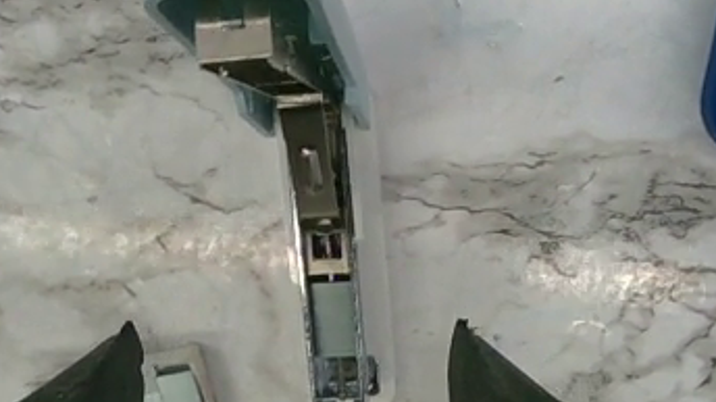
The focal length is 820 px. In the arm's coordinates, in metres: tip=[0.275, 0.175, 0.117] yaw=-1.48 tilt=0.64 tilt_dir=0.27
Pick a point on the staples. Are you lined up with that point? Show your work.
Staples: at (173, 392)
Spot straight below the gripper: (341, 249)
Error right in the picture ≈ -0.056 m
Error up in the picture ≈ -0.053 m
Picture right, in the arm's axes = (cos(yaw), sin(yaw)) = (cos(-1.48), sin(-1.48)) = (0.091, -0.996)
Picture up, in the arm's axes = (-sin(yaw), cos(yaw)) = (0.996, 0.091)
Move = error right × picture right + error up × picture up = -0.056 × (0.091, -0.996) + (-0.053) × (0.996, 0.091) = (-0.058, 0.051) m
Target = tip + move = (0.275, 0.175) + (-0.058, 0.051) = (0.217, 0.226) m
Length of the move = √((-0.058)² + 0.051²) = 0.077 m
Lined up (within 0.02 m)? 0.077 ≥ 0.02, so no
